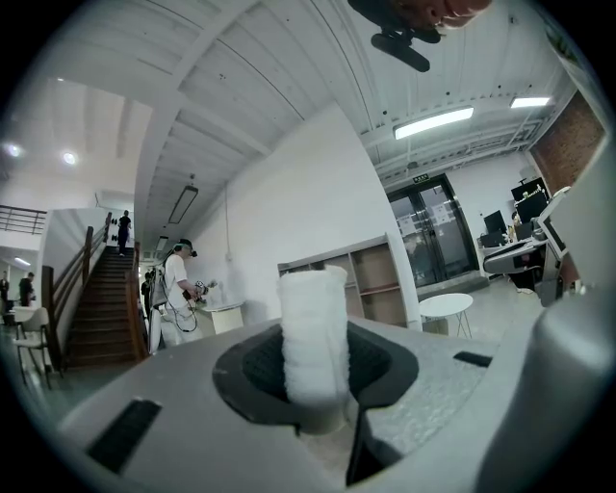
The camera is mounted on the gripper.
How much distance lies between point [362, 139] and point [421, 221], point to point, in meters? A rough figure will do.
2.49
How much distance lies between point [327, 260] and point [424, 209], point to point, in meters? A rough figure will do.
3.37
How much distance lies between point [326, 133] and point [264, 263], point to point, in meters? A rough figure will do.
1.49
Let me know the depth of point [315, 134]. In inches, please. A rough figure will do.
52
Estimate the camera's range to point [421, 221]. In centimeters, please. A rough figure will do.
300
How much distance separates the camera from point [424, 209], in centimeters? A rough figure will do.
296
